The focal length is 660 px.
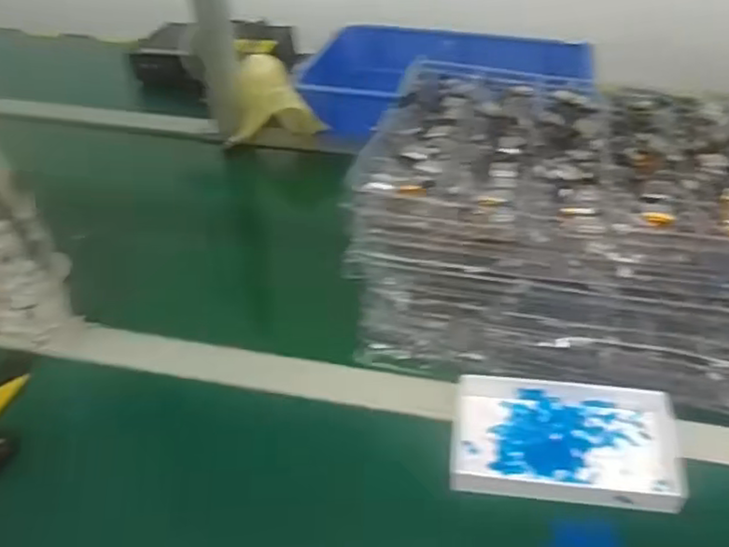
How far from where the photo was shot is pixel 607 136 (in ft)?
2.117

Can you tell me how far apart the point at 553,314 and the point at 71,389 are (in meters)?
0.465

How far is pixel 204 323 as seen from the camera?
1057 millimetres

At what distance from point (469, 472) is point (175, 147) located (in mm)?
647

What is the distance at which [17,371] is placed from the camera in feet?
2.132

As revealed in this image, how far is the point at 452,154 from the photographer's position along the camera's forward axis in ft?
2.042

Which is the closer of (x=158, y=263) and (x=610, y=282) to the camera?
(x=610, y=282)

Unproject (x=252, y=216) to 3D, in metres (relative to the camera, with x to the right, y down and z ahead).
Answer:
(-0.177, -0.092, 1.078)

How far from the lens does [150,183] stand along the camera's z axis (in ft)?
3.087

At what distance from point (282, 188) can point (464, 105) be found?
1.536 feet

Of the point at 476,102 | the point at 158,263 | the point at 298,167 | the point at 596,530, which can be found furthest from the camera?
the point at 298,167

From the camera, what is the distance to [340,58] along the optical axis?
1.088m

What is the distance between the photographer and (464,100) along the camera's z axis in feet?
2.300

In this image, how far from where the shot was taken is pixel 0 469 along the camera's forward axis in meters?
0.617

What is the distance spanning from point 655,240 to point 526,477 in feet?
0.710

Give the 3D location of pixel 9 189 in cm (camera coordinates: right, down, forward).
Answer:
(-28.7, -6.9, 57.1)

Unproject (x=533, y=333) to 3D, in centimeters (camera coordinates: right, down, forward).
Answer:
(15.5, 5.5, 59.3)

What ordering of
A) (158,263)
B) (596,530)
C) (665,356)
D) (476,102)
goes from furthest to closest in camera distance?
(158,263) → (476,102) → (665,356) → (596,530)

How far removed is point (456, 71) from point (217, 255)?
495 mm

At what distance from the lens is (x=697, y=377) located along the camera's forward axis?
549 mm

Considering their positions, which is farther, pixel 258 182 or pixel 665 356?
pixel 258 182

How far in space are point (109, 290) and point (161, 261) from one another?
9.0 centimetres

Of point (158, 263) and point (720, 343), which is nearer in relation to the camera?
point (720, 343)
